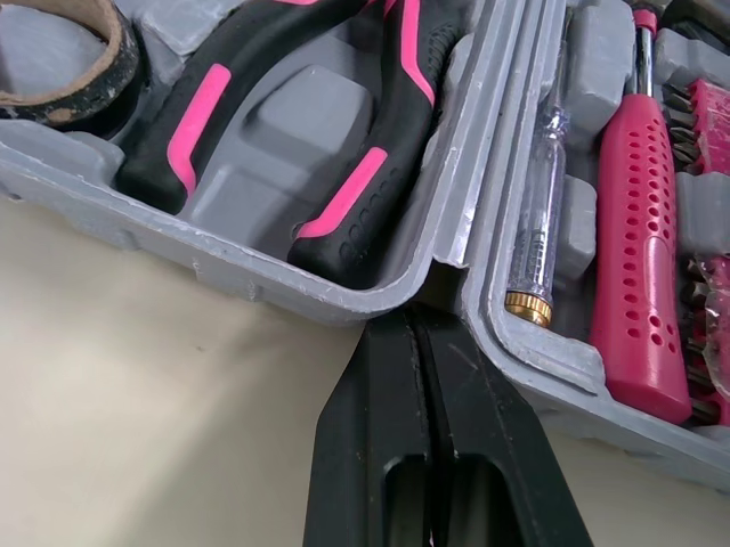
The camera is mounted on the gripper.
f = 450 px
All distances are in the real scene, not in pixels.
Q1. how far away is pixel x=587, y=410 from pixel x=87, y=499
A rough figure will do.
A1. Pixel x=87, y=499 and pixel x=587, y=410 sit about 9 cm from each other.

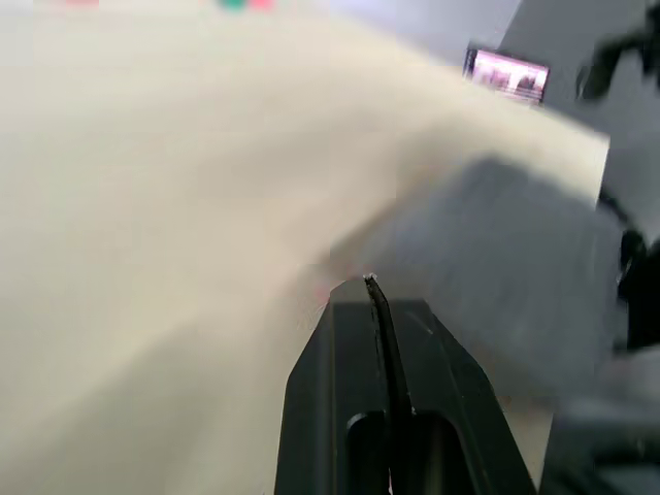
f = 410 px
Q2. how far away is pixel x=308, y=349 from pixel x=410, y=317
A rough figure will do.
A2. Pixel x=410, y=317 and pixel x=308, y=349 sit about 2 cm from each other.

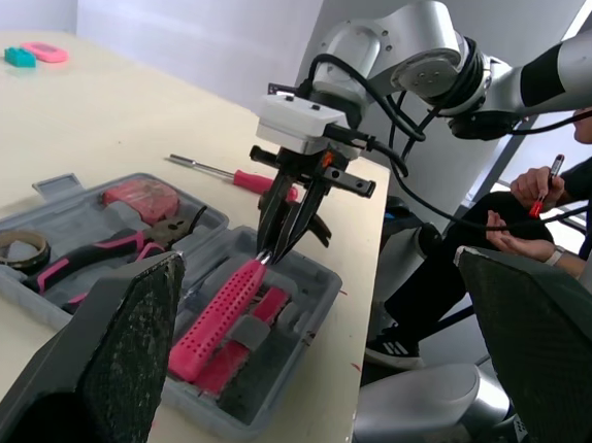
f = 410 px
Q3. how far away is pixel x=257, y=155 from pixel x=380, y=215
A rough figure will do.
A3. Pixel x=380, y=215 and pixel x=257, y=155 sit about 27 cm from each other.

